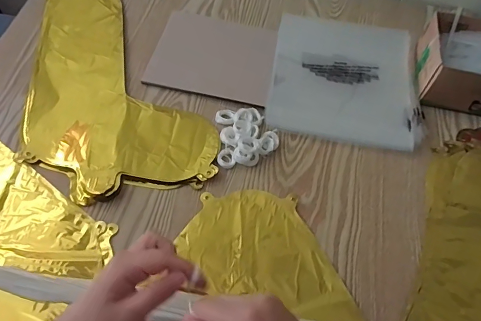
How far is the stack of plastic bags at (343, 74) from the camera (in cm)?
56.2
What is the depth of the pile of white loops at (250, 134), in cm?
50.3
